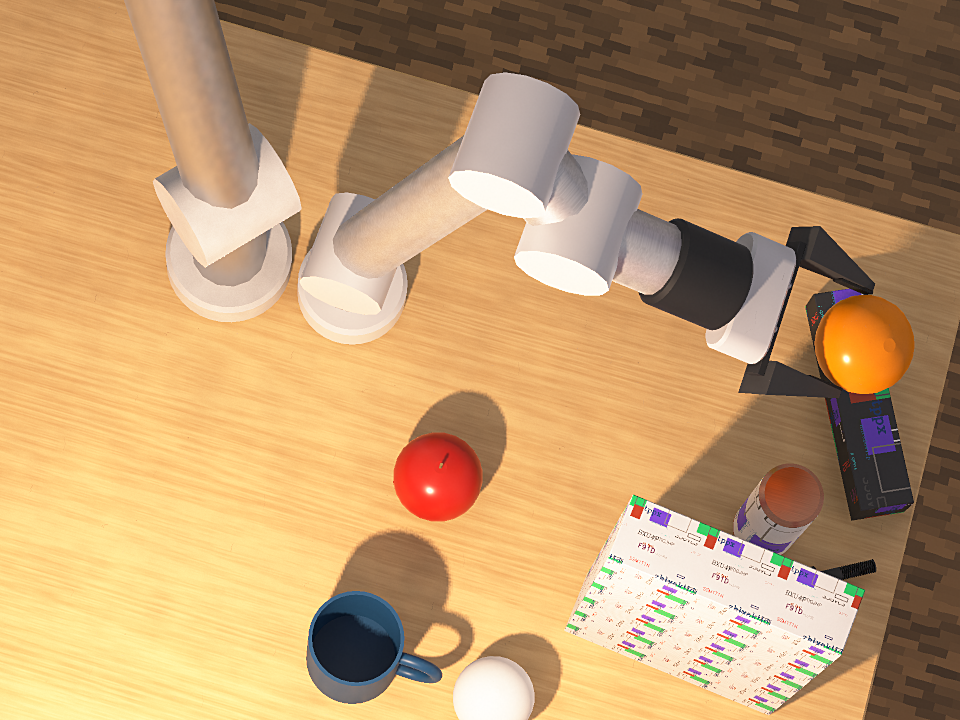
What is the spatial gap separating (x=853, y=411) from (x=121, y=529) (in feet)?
2.046

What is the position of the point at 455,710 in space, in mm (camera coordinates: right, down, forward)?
(-20, 285, 2245)

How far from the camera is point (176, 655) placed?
2273 millimetres

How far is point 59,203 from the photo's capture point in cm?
237.1

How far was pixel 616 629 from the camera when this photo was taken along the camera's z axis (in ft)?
7.292

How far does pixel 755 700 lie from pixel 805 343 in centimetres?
32.4

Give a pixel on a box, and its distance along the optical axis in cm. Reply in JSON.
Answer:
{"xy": [712, 607], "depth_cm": 203.2}

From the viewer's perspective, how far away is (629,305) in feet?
7.830

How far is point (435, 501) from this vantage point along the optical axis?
7.430 feet

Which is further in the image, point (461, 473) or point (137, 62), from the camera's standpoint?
point (137, 62)

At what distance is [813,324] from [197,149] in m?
0.594

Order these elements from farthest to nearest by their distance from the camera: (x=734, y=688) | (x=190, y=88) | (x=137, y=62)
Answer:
(x=137, y=62)
(x=734, y=688)
(x=190, y=88)

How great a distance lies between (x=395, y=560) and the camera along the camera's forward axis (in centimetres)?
230.9

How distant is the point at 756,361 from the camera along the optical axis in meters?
2.013

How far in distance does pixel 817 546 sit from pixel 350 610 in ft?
1.320

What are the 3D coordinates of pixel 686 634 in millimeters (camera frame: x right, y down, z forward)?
(160, 213, 2144)

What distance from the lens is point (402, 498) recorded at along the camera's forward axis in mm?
2281

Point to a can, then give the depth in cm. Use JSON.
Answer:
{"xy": [780, 508], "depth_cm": 220.9}
